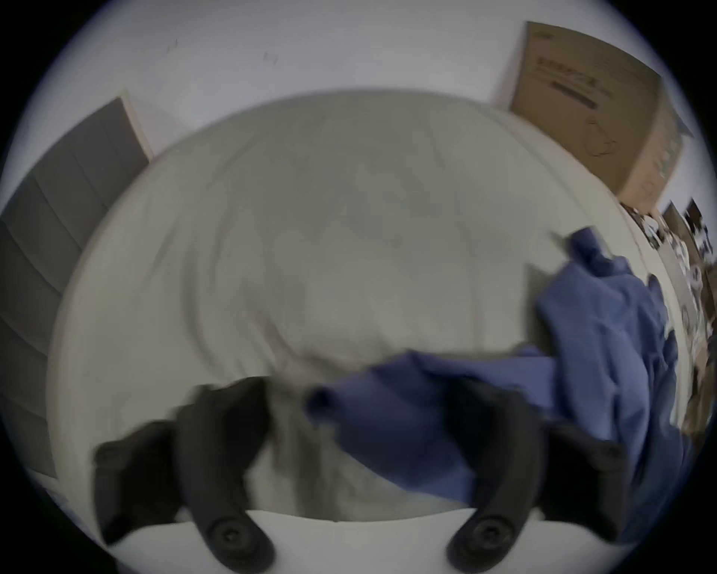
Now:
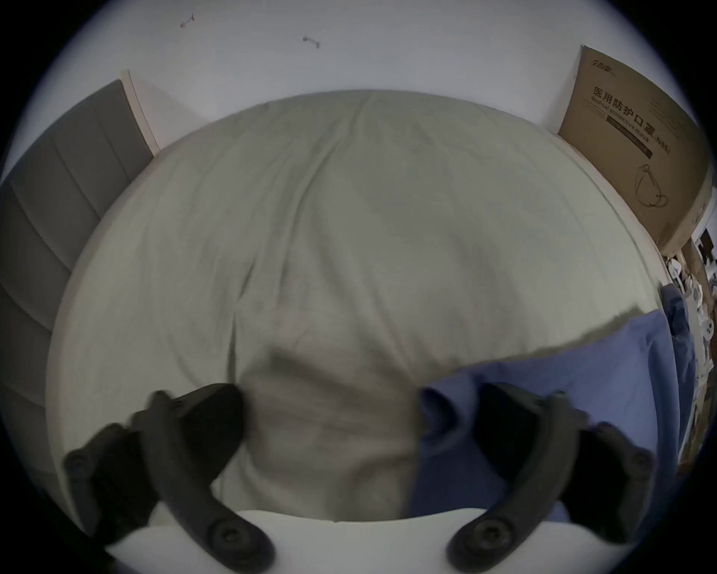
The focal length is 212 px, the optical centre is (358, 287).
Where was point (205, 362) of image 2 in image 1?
[180, 230]
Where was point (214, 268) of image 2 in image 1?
[193, 200]
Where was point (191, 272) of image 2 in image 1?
[182, 205]
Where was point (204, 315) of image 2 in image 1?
[184, 216]
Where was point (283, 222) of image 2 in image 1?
[226, 178]
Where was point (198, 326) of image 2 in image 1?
[181, 220]
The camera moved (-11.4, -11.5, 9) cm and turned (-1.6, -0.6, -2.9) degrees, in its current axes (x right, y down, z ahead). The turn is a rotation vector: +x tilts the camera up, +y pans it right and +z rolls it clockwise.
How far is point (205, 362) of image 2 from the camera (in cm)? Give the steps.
In image 1: (180, 230)
Lens distortion: too large to triangulate
Depth by eye ~ 8.3 cm
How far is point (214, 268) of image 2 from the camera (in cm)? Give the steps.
In image 1: (193, 200)
Lens distortion: too large to triangulate
Depth by eye ~ 11.0 cm
